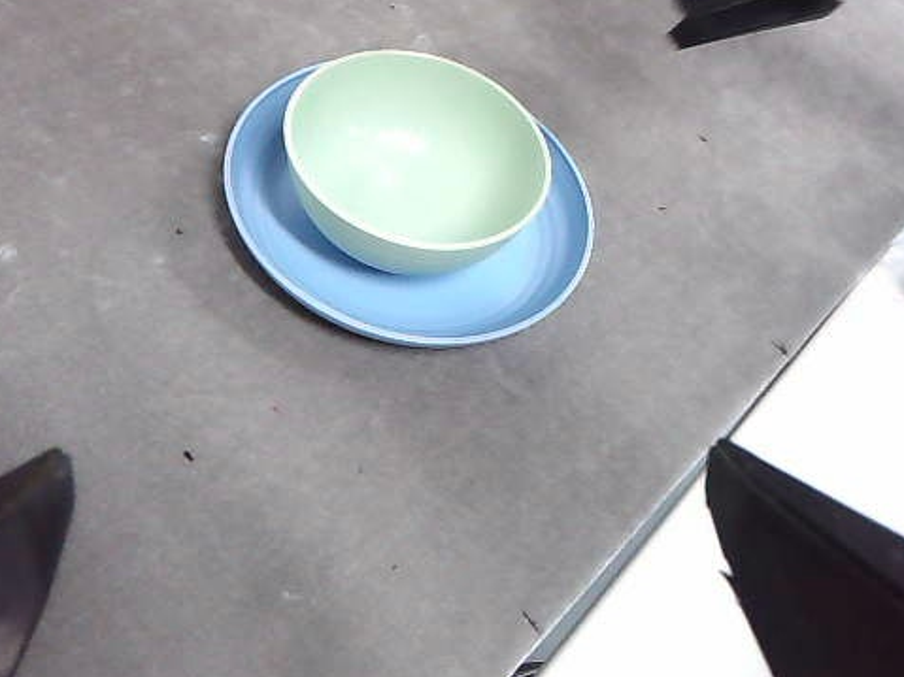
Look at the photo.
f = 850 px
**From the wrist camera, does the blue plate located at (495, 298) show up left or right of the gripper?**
Right

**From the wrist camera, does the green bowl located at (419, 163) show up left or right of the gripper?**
Right

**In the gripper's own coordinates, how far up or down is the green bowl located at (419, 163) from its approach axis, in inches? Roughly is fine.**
2 inches down

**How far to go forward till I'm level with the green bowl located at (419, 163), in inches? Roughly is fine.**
14 inches

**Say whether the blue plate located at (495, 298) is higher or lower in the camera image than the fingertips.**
Higher

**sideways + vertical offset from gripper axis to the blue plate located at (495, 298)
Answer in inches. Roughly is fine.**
2 inches to the right, 4 inches down

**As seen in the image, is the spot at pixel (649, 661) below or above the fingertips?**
Below

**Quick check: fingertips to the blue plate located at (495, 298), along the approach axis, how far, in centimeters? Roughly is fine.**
30 centimeters

